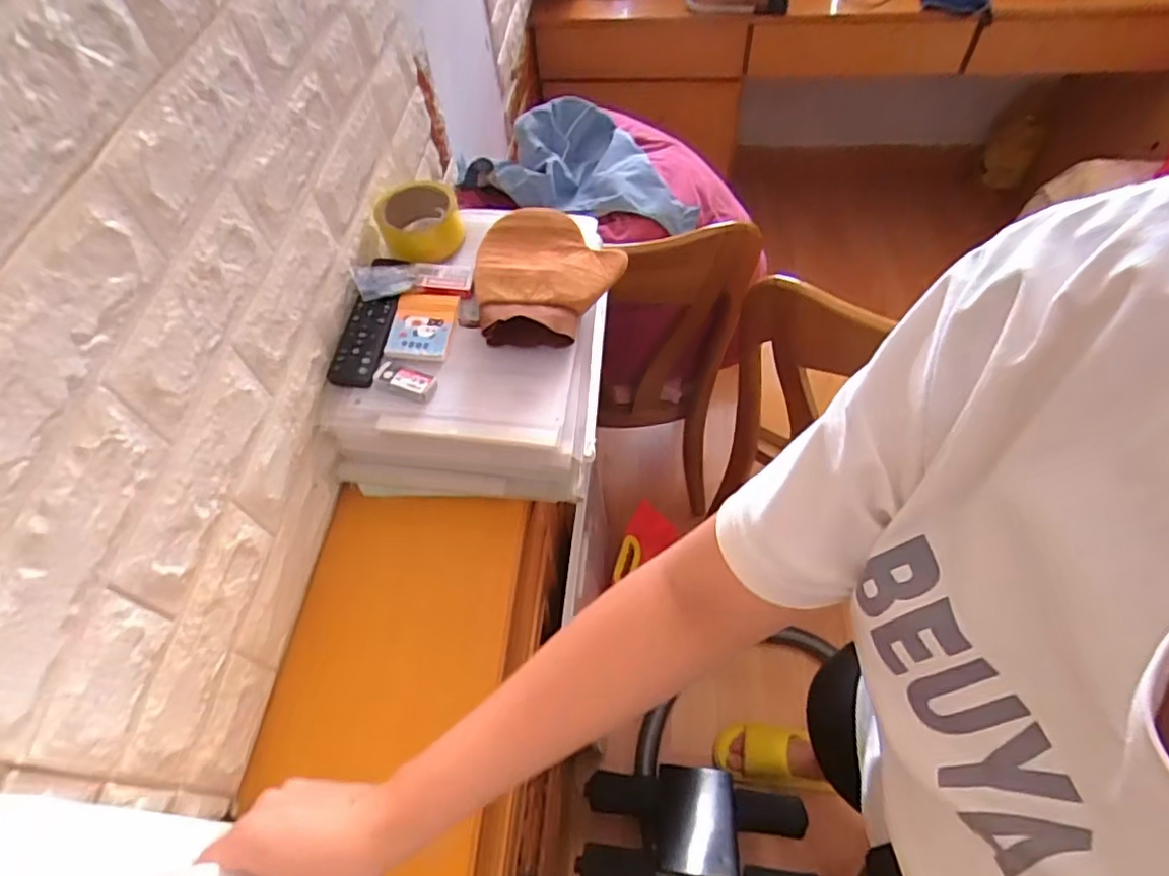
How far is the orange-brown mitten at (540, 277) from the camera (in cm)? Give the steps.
Endpoints: (473, 270), (625, 269)
True size: about 16.6 cm
Apparent size = sqrt((625 - 473)^2 + (270 - 269)^2) = 152 px
Focal length: about 630 px
Distance from the camera = focal length * true size / apparent size = 630 * 16.6 / 152 = 68.8 cm
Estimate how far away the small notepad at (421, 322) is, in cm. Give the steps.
Endpoints: (385, 355), (458, 297)
True size: about 9.9 cm
Apparent size = sqrt((458 - 385)^2 + (355 - 297)^2) = 93 px
Distance from the camera = focal length * true size / apparent size = 630 * 9.9 / 93 = 67.1 cm
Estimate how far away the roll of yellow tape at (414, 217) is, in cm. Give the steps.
Endpoints: (374, 221), (463, 221)
True size: about 10.6 cm
Apparent size = 463 - 374 = 89 px
Distance from the camera = focal length * true size / apparent size = 630 * 10.6 / 89 = 75.0 cm
